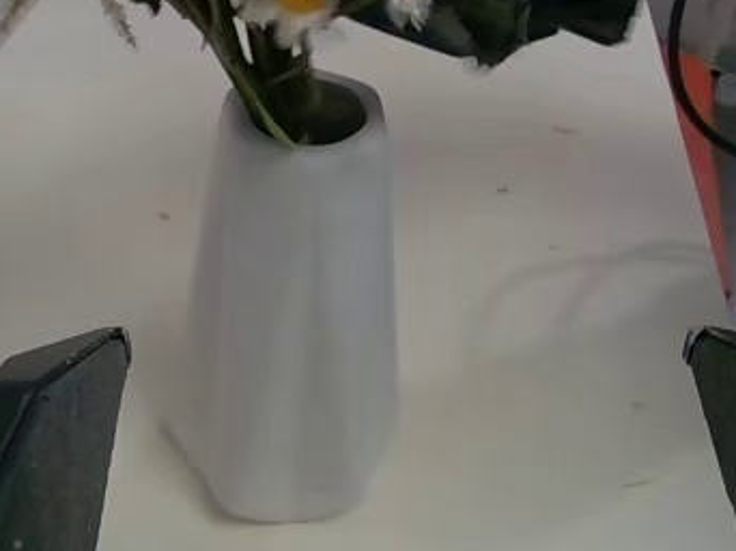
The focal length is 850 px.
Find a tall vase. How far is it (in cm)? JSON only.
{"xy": [293, 289], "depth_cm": 21.8}
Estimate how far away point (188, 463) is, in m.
0.297
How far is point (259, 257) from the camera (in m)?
0.214
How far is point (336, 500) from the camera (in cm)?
28.0
